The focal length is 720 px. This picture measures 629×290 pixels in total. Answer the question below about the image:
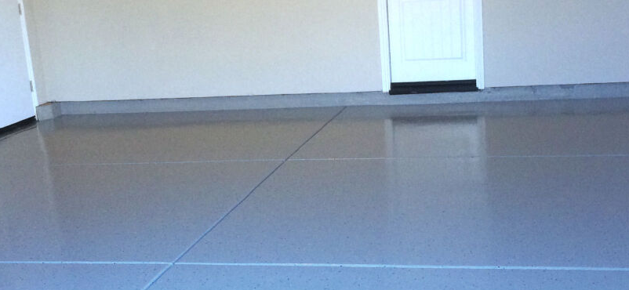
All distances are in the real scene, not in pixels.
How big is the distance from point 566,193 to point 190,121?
3673 millimetres

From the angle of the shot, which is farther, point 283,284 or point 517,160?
point 517,160

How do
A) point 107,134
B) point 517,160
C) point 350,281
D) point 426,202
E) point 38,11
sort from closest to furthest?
1. point 350,281
2. point 426,202
3. point 517,160
4. point 107,134
5. point 38,11

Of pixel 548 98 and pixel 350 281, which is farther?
pixel 548 98

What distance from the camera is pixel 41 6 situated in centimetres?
674

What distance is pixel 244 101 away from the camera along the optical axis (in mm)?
6613

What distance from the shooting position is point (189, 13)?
6535 millimetres

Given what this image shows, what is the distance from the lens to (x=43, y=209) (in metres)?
3.54

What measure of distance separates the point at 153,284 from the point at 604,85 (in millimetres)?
4604

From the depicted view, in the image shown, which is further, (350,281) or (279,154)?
(279,154)

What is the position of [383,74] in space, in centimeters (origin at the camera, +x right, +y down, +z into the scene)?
(61, -61, 629)

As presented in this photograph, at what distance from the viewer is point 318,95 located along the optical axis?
644cm

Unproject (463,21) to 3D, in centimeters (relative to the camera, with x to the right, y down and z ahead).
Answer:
(125, -104, 606)

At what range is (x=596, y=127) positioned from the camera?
465cm

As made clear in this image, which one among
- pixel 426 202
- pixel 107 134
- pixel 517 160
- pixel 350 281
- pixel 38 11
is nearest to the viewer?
pixel 350 281

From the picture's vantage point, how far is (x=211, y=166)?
4.27 m

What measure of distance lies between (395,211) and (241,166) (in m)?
1.36

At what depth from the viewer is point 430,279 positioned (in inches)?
91.6

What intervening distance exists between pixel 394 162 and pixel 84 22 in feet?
12.8

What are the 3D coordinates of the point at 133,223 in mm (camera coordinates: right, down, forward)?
(-784, 343, 3192)

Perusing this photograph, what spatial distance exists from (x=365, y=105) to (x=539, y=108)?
151 centimetres

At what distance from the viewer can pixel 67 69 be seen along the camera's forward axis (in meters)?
6.87

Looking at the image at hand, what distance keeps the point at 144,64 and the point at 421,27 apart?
255 cm
